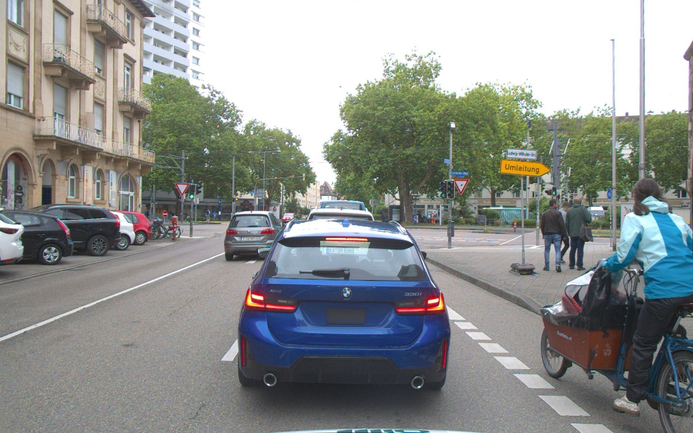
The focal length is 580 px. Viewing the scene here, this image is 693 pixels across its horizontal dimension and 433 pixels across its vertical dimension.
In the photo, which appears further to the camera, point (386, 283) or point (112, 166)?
point (112, 166)

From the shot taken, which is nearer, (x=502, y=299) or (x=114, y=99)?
(x=502, y=299)

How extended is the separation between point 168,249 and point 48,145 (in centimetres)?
845

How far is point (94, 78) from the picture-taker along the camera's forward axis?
32632 millimetres

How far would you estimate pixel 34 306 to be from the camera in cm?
993

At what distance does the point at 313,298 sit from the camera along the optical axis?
4.38 metres

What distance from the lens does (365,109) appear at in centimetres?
6890

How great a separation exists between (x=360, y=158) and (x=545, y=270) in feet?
183

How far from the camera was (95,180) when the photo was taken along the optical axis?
3489 cm

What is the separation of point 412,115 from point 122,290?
58.5m

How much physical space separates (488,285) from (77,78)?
87.8ft

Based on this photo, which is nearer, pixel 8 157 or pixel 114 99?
pixel 8 157

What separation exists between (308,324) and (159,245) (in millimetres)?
24286

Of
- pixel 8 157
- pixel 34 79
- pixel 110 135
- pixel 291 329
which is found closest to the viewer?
pixel 291 329

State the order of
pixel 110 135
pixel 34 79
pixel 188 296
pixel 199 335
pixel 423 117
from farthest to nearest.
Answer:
pixel 423 117 > pixel 110 135 > pixel 34 79 > pixel 188 296 > pixel 199 335

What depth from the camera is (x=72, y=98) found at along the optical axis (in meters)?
31.8

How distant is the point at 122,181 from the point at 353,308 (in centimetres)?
3892

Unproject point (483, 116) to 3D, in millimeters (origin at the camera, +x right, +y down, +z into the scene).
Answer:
(16022, -11265, 71274)

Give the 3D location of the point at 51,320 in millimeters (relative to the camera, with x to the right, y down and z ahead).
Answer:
(-4403, 1498, 8524)

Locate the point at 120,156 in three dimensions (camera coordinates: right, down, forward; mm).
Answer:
(-15005, -3517, 37748)

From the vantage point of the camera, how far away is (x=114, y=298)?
10648mm

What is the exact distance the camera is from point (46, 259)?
16.9m

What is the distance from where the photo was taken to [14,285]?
13.1 meters
